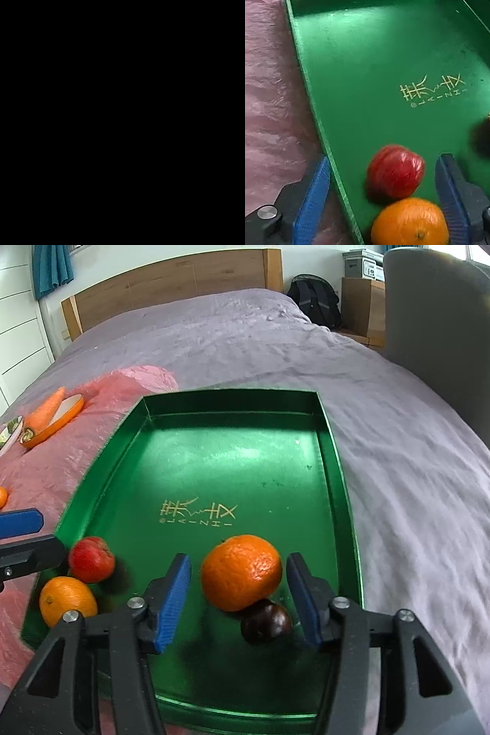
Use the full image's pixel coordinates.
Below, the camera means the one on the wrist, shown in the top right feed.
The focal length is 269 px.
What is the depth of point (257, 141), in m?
0.17
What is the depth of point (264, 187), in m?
0.15
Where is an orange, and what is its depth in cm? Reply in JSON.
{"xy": [409, 234], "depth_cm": 12.6}
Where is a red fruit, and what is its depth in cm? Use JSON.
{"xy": [395, 177], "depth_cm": 15.1}
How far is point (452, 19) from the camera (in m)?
0.29
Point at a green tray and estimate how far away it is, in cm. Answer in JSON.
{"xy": [379, 42], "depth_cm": 24.6}
